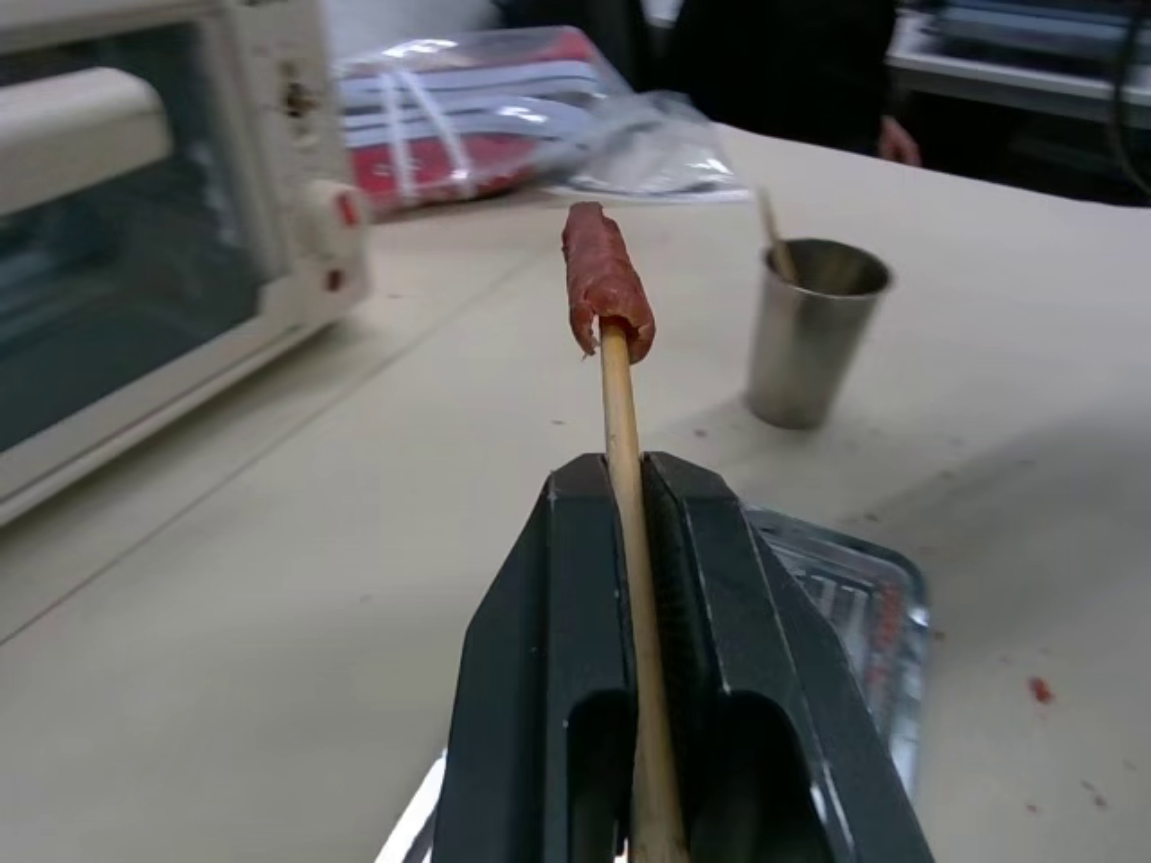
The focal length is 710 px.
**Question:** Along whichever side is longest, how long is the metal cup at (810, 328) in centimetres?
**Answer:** 9.6 centimeters

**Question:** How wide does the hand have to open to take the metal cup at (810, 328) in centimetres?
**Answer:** 4.9 centimeters

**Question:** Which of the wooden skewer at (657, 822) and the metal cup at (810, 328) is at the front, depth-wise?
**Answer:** the wooden skewer

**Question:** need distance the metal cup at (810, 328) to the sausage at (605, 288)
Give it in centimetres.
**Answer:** 23.7 centimeters

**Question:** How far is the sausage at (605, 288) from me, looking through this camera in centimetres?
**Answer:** 12.5 centimeters

